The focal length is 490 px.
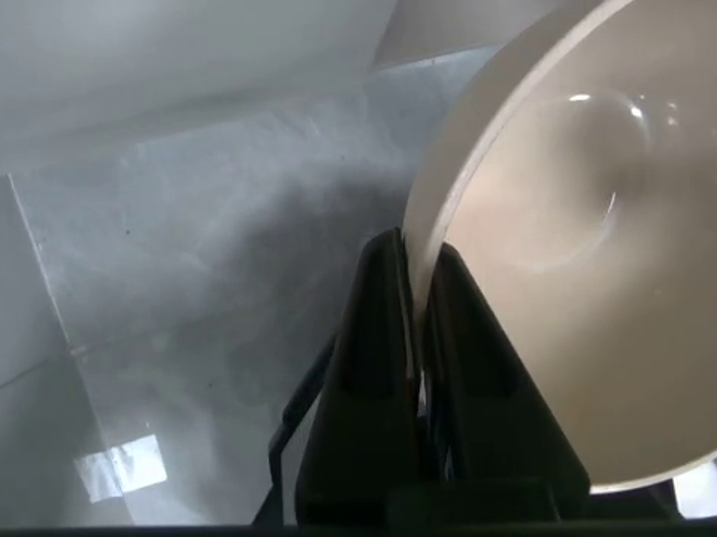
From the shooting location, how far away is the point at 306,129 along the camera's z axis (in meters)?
0.633

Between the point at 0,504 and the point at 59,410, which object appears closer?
the point at 0,504

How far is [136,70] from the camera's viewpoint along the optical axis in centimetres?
27.3

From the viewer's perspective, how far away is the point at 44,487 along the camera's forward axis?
54.2cm

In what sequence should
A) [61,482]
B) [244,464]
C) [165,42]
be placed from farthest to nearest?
1. [244,464]
2. [61,482]
3. [165,42]

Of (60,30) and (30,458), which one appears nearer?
(60,30)

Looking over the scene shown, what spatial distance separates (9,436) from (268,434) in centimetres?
30.3

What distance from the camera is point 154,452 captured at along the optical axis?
68.7 centimetres

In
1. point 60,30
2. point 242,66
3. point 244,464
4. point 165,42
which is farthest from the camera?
point 244,464

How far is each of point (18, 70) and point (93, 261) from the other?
44.3 centimetres

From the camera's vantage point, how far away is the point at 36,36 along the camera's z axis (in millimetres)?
201

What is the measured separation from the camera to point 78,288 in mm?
631

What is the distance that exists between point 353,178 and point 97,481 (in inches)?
20.40

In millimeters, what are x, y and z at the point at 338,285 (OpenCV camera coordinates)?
(-29, 23, 676)

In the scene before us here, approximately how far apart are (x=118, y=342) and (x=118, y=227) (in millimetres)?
152

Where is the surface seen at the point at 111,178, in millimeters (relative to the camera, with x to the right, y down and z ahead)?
(-307, -112, 614)

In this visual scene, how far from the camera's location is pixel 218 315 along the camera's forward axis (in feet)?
2.165

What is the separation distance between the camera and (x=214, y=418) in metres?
0.687

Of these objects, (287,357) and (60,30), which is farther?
(287,357)

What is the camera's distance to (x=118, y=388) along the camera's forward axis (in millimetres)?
662

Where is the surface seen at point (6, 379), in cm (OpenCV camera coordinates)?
(-37.6, 11.9, 52.7)

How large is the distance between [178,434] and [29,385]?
0.664 ft

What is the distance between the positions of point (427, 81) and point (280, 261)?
0.308 meters
